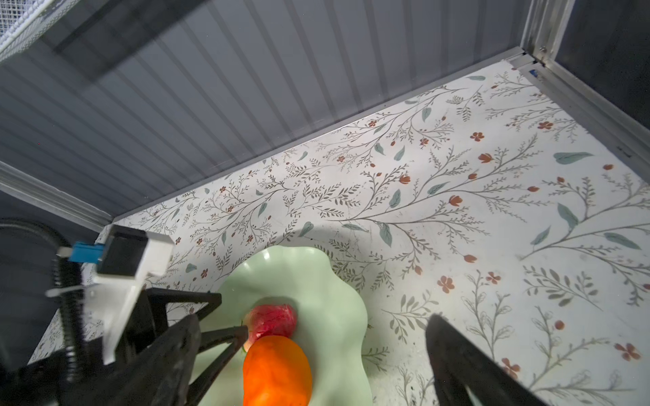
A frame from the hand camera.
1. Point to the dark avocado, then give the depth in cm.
no dark avocado in view
